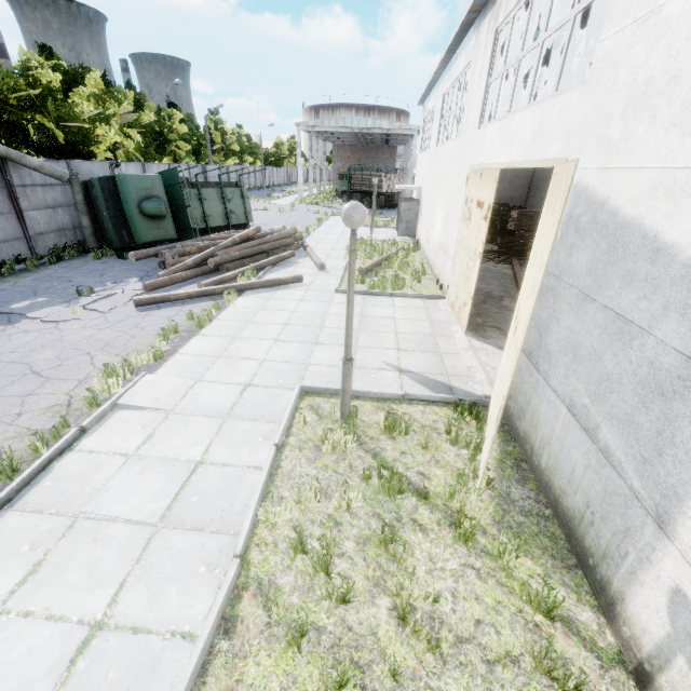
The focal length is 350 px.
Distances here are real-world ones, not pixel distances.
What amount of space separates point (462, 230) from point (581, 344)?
6815 mm

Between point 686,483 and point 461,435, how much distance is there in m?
3.13

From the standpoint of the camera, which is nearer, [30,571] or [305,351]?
[30,571]

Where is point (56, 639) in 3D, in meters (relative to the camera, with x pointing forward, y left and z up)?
(3.08, 2.57, -2.62)

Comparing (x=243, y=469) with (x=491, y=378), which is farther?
(x=491, y=378)

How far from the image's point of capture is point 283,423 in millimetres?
5566

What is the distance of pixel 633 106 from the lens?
11.6ft

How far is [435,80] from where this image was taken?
17.3 metres

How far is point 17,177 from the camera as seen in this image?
13359 mm

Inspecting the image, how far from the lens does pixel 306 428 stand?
5.70m

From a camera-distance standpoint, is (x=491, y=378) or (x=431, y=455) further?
(x=491, y=378)

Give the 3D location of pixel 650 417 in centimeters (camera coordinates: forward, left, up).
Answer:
(304, -268, -63)

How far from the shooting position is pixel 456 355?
26.8 ft

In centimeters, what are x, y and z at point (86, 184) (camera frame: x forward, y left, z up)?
(1506, 1127, 704)

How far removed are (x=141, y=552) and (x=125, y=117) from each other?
1013 inches

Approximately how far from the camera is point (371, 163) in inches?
2283

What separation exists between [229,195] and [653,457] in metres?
22.0

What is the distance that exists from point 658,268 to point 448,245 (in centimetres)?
934

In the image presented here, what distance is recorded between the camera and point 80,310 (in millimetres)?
9688

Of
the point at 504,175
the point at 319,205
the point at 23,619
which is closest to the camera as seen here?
the point at 23,619

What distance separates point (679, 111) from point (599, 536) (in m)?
4.02

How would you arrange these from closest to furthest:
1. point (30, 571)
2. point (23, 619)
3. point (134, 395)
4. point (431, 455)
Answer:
1. point (23, 619)
2. point (30, 571)
3. point (431, 455)
4. point (134, 395)

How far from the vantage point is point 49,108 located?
15852mm
